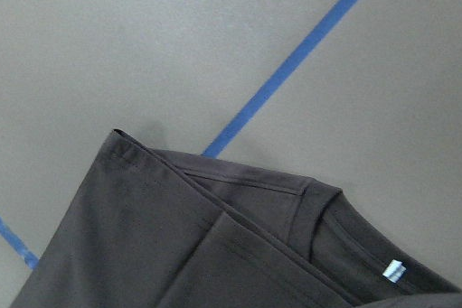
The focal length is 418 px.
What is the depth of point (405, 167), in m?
0.280
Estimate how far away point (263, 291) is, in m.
0.295
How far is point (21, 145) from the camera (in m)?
0.347
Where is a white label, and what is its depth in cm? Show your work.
Pixel: (393, 271)
Edges: (387, 279), (402, 262)
Size in pixels = sqrt((402 - 387)^2 + (279 - 262)^2) = 23 px
True size ≈ 1.5 cm
Depth = focal length * true size / size in pixels = 418 * 1.5 / 23 = 27.3 cm
